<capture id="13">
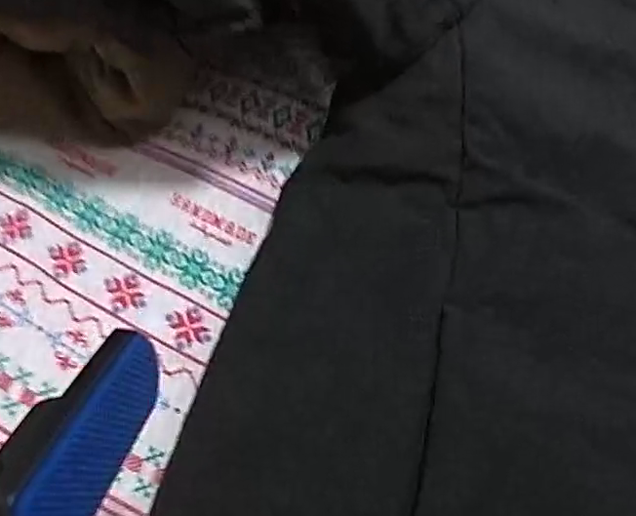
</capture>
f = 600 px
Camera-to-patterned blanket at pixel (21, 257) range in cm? ~19.7 centimetres.
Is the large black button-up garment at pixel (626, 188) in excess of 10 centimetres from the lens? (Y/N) Y.
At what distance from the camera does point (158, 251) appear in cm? ~21.1 centimetres.
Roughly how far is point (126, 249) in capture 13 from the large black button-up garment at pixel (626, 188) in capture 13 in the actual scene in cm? ~20.5 centimetres.
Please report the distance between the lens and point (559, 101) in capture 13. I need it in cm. ~23.9 centimetres.
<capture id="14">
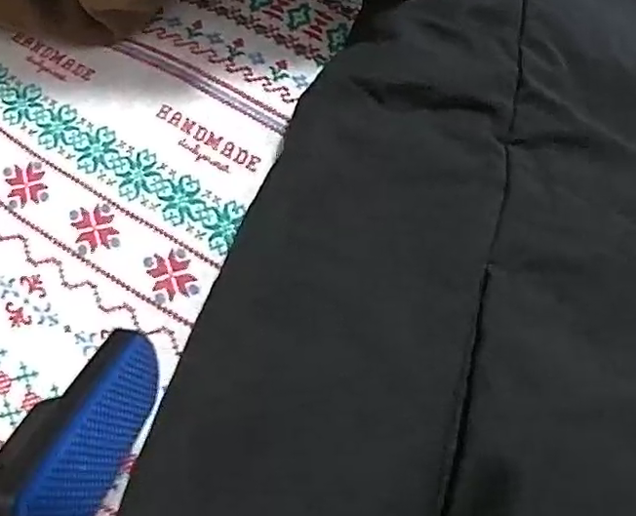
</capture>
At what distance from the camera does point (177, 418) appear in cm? ~14.0 centimetres.
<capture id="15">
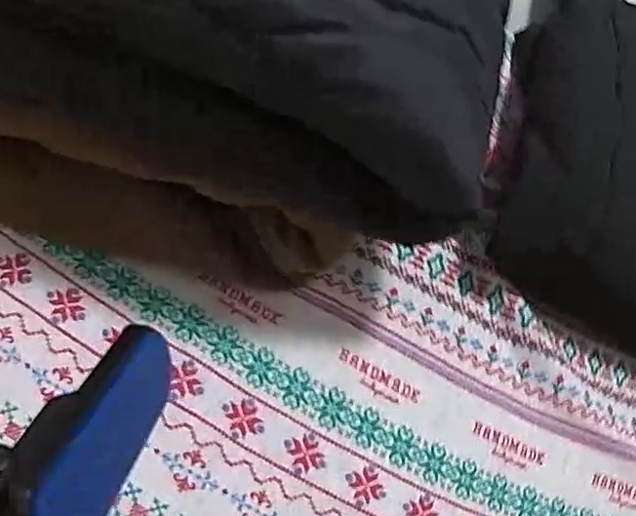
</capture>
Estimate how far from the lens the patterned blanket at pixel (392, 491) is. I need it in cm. ~21.5 centimetres.
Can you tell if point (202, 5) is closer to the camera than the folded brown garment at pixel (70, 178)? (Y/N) Y.
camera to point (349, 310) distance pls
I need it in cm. ~24.6 centimetres.
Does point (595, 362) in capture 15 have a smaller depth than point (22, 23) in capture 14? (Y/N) N.
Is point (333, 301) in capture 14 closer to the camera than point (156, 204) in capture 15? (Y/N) Y.
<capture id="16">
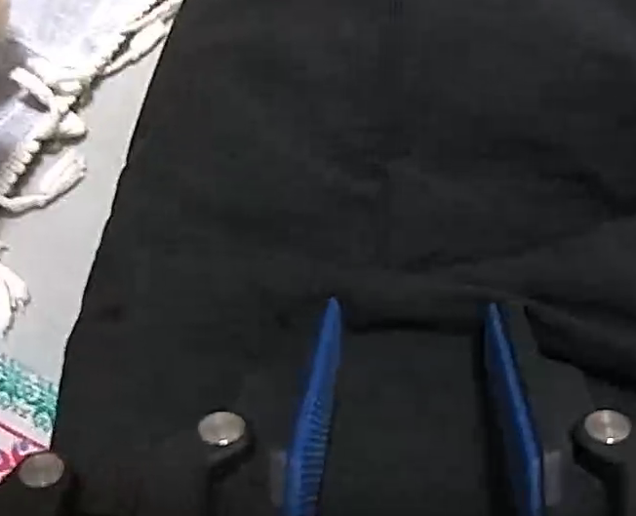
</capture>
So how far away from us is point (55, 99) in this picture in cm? ~18.7 centimetres.
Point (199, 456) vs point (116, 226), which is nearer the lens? Point (199, 456).
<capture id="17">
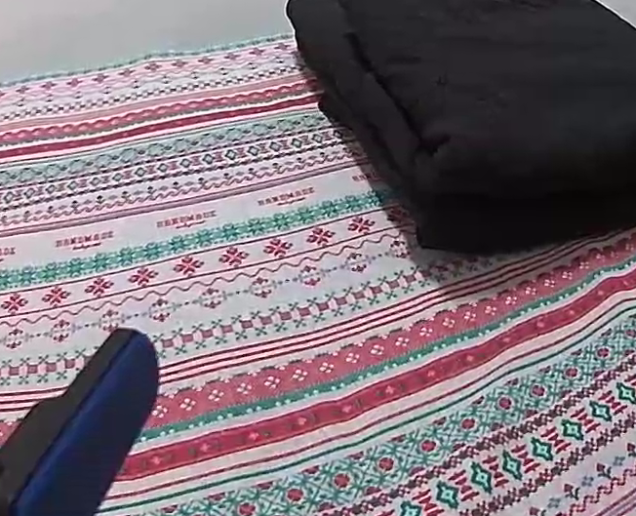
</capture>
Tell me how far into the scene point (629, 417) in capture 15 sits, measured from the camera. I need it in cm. ~26.1 centimetres.
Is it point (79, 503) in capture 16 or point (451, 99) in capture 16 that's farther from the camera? Point (451, 99) in capture 16.
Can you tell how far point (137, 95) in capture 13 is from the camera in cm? ~21.9 centimetres.
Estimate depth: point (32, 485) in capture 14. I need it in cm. ~7.4 centimetres.
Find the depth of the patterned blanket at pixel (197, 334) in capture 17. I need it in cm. ~30.9 centimetres.
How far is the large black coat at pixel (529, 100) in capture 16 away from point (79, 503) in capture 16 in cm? ~15.2 centimetres.
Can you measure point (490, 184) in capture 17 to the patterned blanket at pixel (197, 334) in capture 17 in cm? ~18.1 centimetres.
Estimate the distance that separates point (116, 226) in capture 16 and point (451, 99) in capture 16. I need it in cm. ~10.2 centimetres.
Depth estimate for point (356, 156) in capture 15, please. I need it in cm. ~17.5 centimetres.
